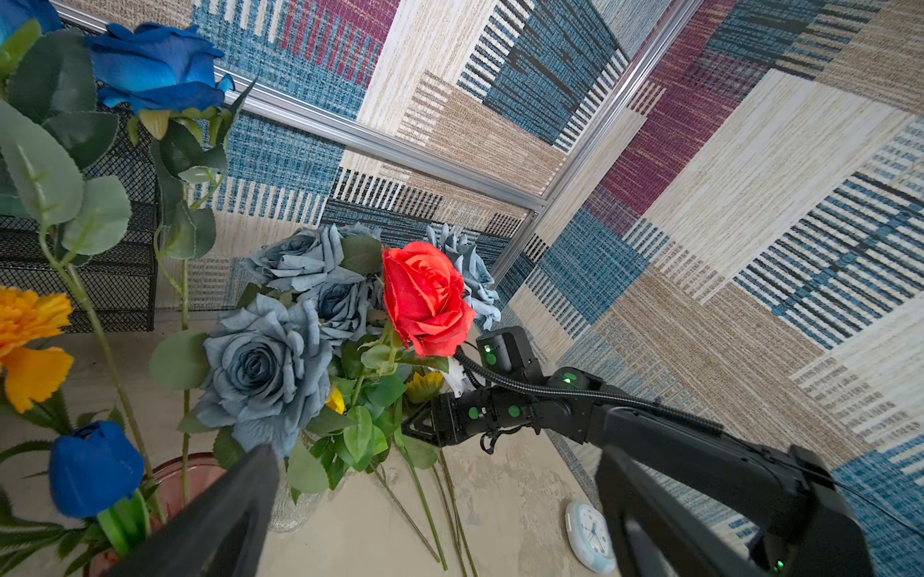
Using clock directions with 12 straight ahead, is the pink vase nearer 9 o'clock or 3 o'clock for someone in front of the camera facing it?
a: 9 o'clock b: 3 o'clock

b

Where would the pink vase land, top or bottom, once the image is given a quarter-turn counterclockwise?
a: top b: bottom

b

